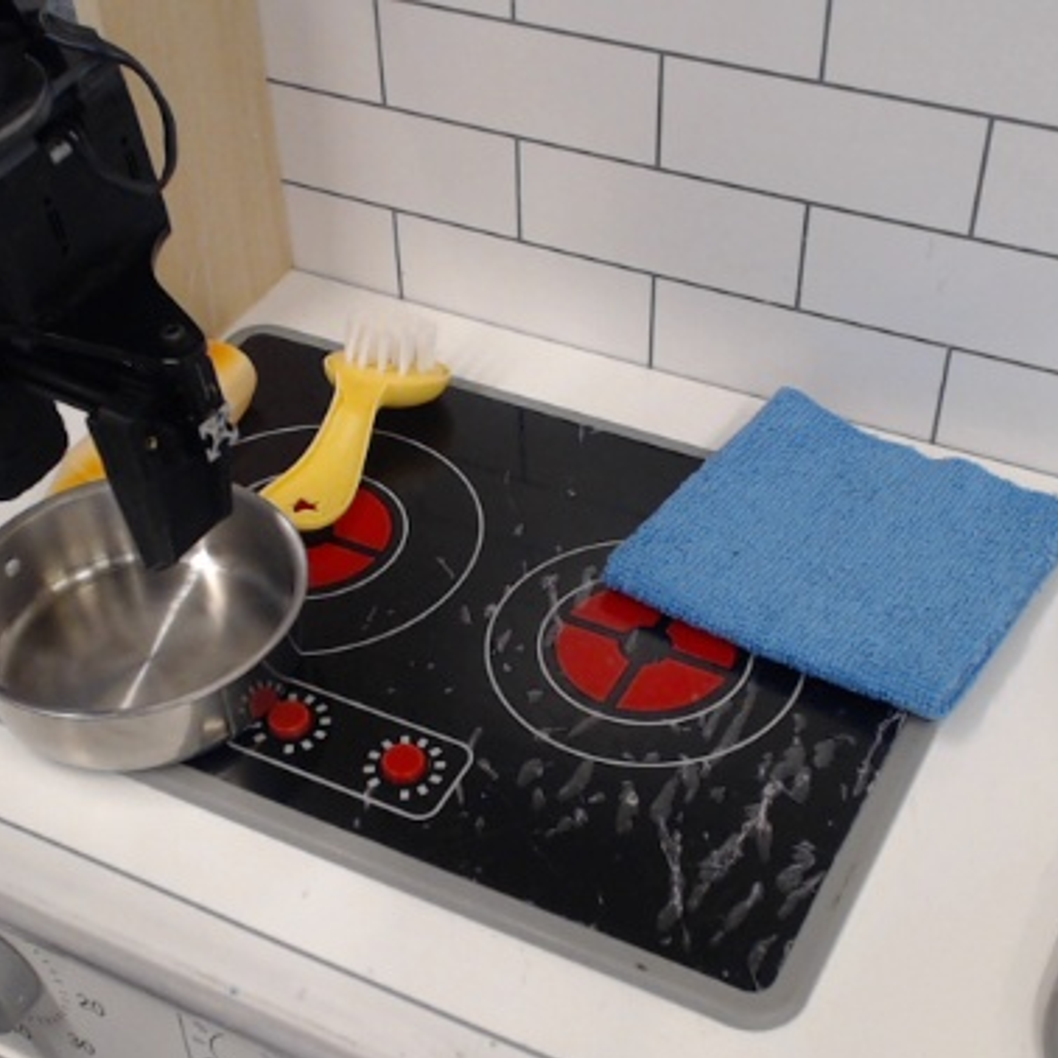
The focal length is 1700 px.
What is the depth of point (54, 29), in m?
0.365
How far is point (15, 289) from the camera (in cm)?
36.0
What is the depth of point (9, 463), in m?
0.429
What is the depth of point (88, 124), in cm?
36.0
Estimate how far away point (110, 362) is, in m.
0.385
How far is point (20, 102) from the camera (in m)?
0.340
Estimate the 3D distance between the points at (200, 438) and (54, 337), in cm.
3.7
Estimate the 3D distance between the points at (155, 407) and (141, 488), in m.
0.020
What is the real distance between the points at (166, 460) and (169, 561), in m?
0.031
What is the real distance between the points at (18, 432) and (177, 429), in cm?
7.7
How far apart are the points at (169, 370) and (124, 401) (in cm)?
1.4
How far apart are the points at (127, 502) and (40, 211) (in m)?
0.067
